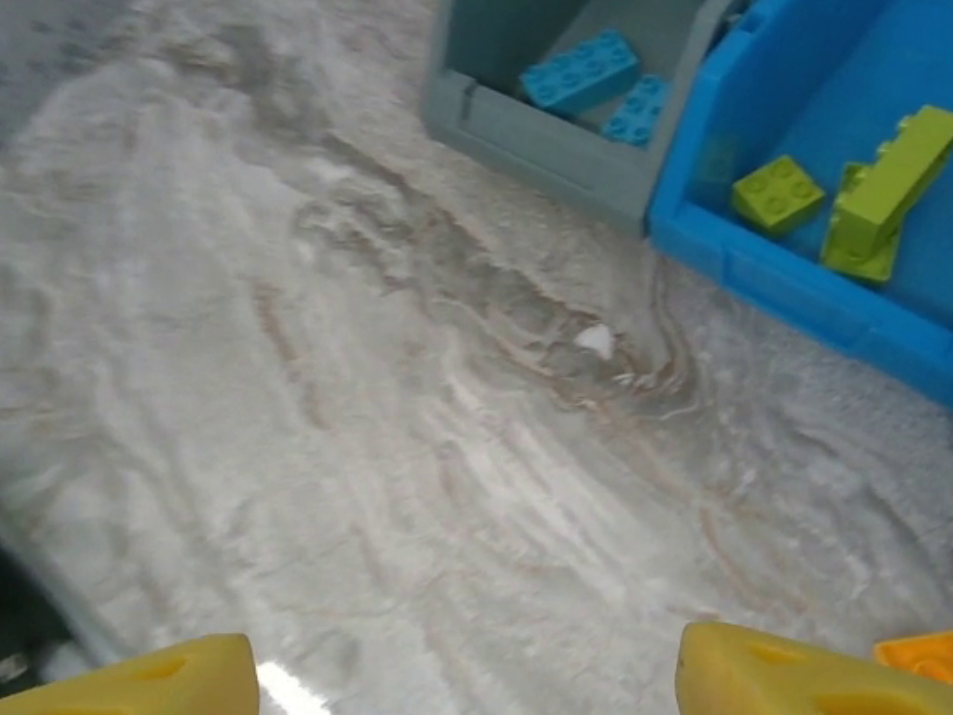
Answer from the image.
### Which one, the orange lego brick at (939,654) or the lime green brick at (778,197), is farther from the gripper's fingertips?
The lime green brick

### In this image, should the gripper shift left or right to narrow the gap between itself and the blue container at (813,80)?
Right

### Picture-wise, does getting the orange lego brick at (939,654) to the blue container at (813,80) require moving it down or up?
Up

